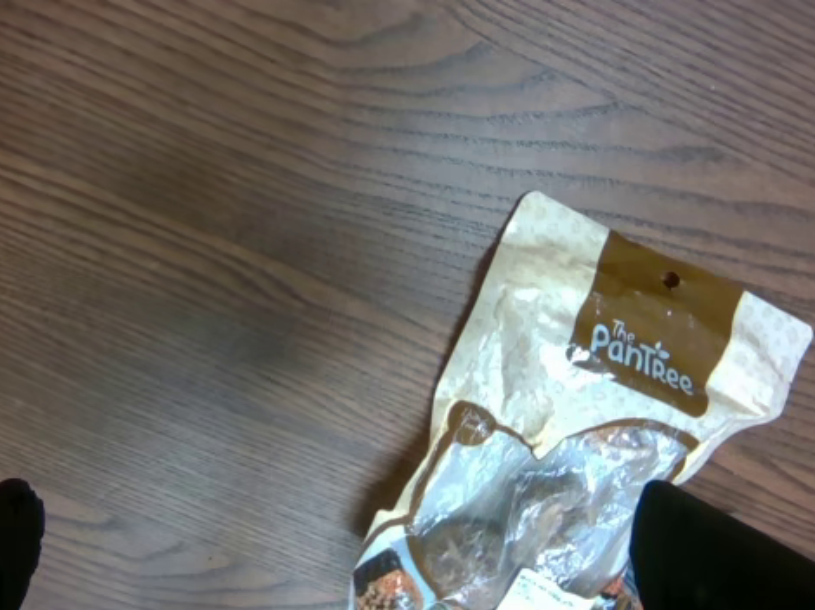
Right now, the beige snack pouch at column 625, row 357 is 20 centimetres from the gripper tips.
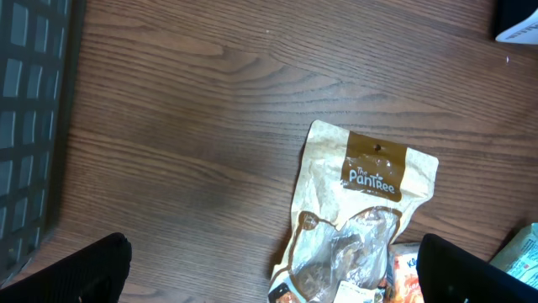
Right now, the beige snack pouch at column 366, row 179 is 22 centimetres from the gripper tips.
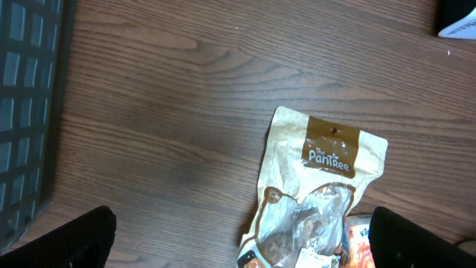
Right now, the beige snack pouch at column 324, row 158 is 22 centimetres from the gripper tips.
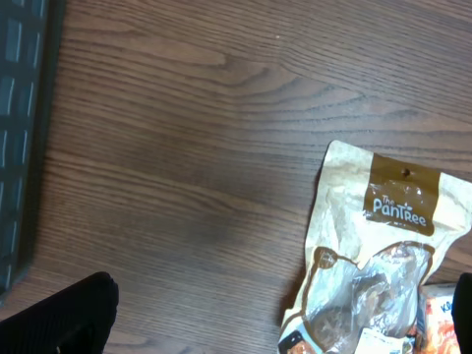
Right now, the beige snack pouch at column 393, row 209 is 22 centimetres from the gripper tips.
